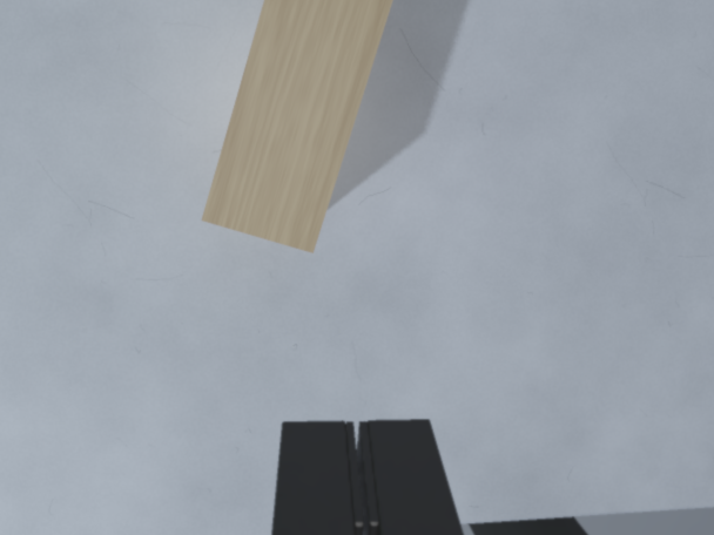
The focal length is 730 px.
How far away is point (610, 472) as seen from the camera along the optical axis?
284mm

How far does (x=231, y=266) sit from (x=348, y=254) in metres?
0.04

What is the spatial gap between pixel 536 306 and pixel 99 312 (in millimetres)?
154

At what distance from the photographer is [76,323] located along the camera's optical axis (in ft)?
0.81

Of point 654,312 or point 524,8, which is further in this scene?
point 654,312

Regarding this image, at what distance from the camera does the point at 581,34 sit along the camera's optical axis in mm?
249

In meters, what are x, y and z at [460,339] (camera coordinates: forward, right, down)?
(0.265, 0.037, 0.026)

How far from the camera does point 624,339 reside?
27.4cm

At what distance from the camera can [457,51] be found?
0.24 meters

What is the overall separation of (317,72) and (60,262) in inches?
4.41

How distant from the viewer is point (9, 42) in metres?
0.23

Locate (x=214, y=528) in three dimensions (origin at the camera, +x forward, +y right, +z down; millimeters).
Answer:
(267, -53, 96)

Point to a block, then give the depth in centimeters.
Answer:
[297, 108], 19.7 centimeters

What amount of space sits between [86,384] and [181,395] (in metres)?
0.03

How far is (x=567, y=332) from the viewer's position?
0.887 ft

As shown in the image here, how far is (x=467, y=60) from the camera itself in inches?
9.67
